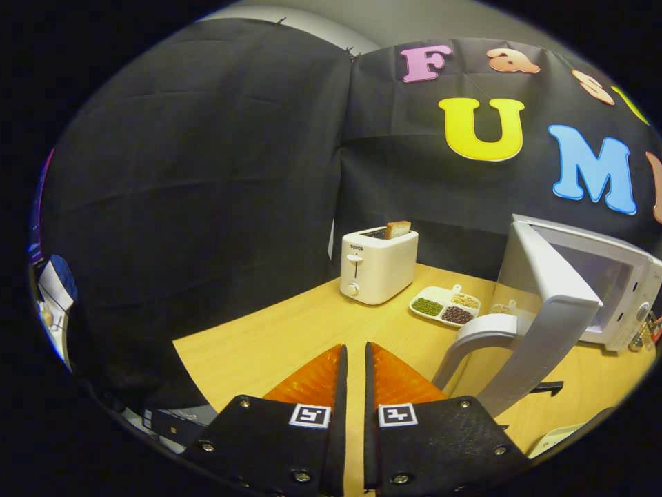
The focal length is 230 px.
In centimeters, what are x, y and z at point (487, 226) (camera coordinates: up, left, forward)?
(8.9, -49.1, 59.0)

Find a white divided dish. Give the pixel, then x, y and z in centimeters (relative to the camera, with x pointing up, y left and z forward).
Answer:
[444, 306], at (-15.0, -25.6, 45.2)

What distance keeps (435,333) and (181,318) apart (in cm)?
73.6

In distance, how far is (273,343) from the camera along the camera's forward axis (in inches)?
14.42

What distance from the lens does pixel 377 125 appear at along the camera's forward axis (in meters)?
0.776

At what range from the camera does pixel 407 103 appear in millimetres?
673

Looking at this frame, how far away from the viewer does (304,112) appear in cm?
69.5

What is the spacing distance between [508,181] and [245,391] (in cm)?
87.1

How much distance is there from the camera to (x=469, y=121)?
546 millimetres

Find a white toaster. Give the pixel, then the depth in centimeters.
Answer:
(378, 266), 44.6 centimeters

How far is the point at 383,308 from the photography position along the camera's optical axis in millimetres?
482

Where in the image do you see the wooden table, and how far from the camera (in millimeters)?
(270, 345), 359 millimeters

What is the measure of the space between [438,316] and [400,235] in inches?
8.95

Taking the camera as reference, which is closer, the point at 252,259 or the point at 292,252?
the point at 252,259

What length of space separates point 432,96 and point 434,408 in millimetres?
977

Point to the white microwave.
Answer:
[623,290]

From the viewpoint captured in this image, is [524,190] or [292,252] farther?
[292,252]

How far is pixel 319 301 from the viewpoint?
20.69 inches

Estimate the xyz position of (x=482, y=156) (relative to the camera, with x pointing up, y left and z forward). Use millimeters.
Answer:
(357, -477, 555)

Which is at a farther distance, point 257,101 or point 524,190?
point 257,101

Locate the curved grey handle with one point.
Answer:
(467, 345)

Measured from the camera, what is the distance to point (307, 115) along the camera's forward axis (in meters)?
0.709
